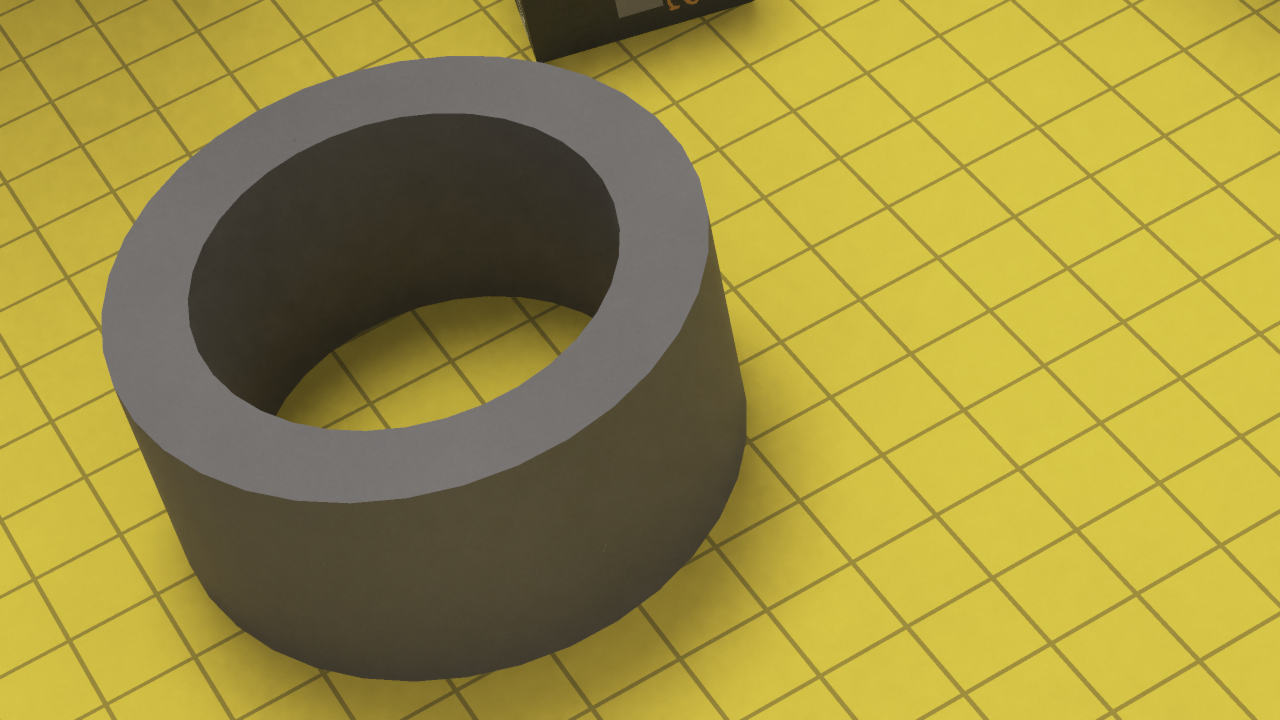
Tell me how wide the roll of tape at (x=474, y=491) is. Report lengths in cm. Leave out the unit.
10.2
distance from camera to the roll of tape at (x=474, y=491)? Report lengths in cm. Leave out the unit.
48.9
